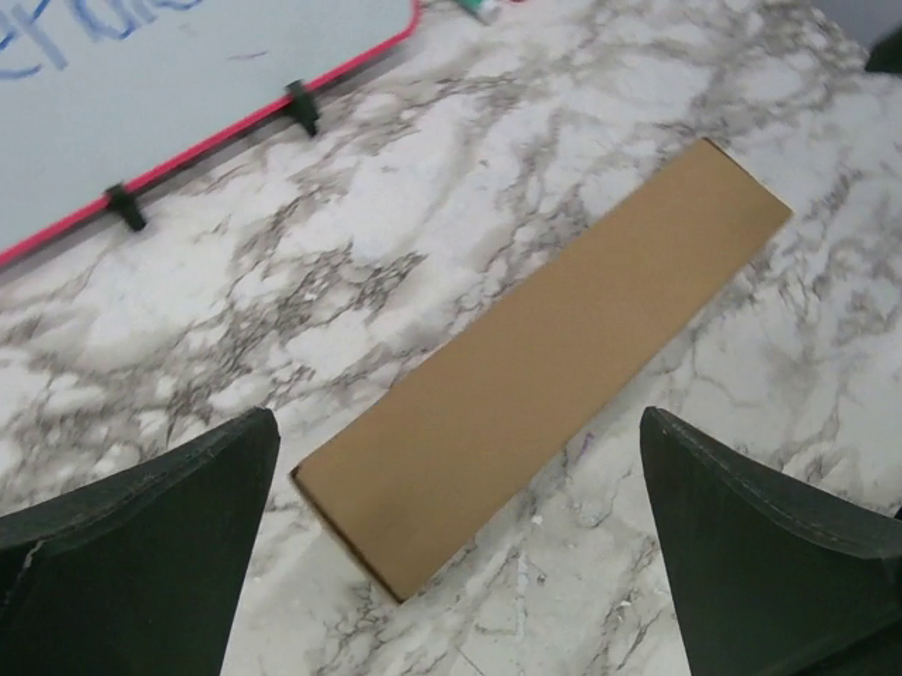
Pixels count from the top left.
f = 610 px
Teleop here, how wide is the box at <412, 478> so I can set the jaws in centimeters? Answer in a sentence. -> From the image, the width of the box at <412, 478> is estimated at 6.1 centimetres.
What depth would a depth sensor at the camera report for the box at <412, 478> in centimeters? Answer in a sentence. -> The box at <412, 478> appears at a camera distance of 22.2 centimetres.
